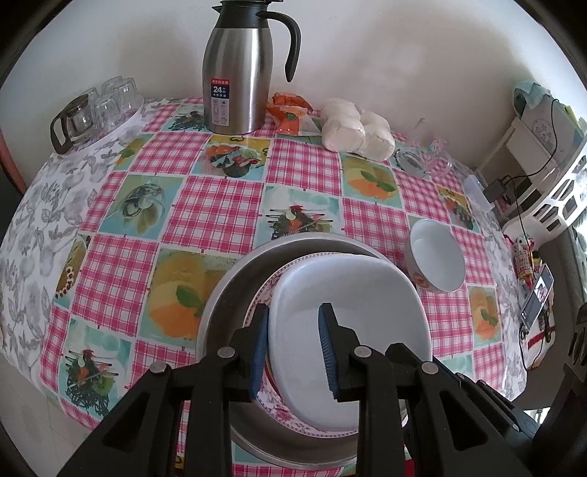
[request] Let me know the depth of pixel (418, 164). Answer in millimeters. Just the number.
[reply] 408
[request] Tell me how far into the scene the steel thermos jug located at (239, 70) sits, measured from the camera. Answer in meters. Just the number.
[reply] 0.27
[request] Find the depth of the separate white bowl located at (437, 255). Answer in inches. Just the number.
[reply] 12
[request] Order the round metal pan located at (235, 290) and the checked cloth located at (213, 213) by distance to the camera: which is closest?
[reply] round metal pan
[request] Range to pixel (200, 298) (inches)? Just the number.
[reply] 9
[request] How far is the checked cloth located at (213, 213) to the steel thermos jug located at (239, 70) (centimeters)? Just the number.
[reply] 24
